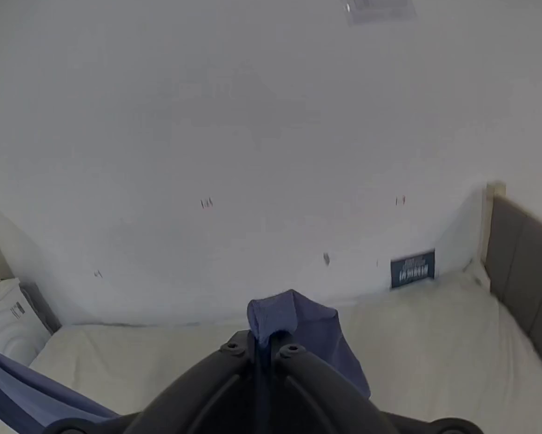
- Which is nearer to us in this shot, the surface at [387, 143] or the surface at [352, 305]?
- The surface at [387, 143] is closer to the camera.
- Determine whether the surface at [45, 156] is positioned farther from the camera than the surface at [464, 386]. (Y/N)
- Y
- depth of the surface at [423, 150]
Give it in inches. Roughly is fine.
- 29 inches from the camera.
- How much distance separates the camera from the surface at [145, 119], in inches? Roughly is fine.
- Maybe 29 inches.
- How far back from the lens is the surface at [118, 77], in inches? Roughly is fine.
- 27 inches or so.
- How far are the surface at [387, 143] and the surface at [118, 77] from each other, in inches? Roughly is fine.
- I'd say 34 inches.
